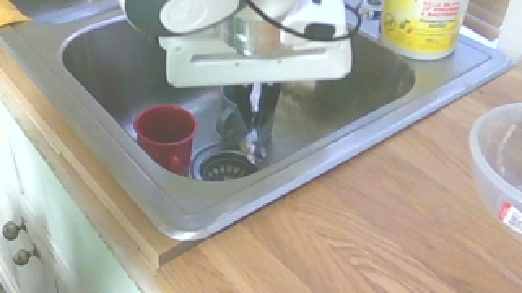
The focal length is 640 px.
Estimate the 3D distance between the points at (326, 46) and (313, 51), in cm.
1.4
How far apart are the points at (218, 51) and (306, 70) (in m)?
0.10
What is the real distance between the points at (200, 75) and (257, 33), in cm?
10.8
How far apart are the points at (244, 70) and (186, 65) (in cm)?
6.2
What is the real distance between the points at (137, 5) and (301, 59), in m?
0.22
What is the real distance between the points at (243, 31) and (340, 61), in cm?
12.6
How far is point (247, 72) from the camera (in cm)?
67.6
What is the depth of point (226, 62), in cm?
66.5
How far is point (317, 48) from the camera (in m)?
0.65
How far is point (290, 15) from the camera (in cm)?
59.0
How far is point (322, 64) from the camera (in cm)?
66.5
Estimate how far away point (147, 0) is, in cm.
50.7
